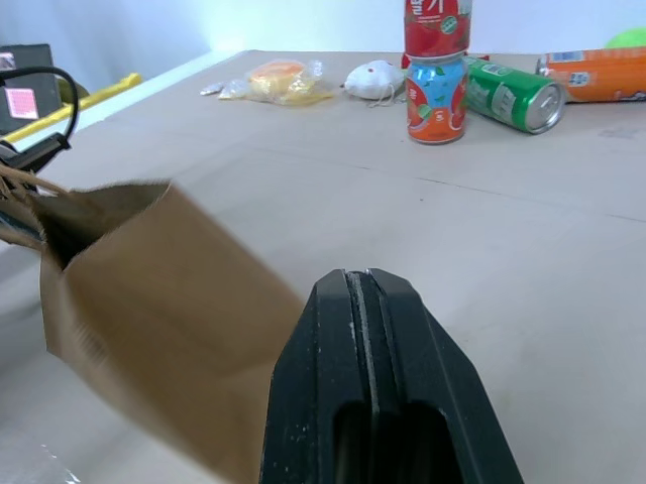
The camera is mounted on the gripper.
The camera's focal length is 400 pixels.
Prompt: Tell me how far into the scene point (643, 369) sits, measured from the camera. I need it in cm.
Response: Estimated at 20.9 centimeters.

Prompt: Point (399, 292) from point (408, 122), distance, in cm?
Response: About 40.2 centimeters, straight-line.

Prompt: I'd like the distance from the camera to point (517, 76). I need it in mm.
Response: 409 millimeters, roughly.

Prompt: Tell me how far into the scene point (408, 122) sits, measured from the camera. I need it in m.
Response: The camera is 0.442 meters from point (408, 122).

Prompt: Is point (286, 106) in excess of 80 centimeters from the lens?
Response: No

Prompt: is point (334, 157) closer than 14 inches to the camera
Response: No

